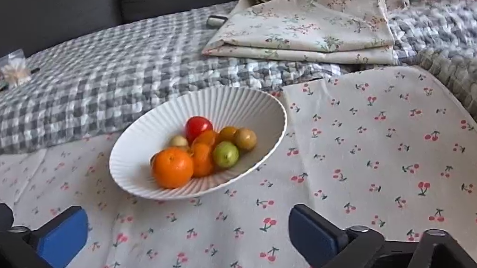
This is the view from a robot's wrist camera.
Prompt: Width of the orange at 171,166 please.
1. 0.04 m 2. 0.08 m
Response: 1. 0.04 m

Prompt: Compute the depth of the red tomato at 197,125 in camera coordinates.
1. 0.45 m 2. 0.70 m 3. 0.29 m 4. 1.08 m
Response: 1. 0.45 m

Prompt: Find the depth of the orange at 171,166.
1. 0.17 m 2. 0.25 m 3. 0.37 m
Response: 3. 0.37 m

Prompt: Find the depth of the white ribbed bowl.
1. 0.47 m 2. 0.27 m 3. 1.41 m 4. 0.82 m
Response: 1. 0.47 m

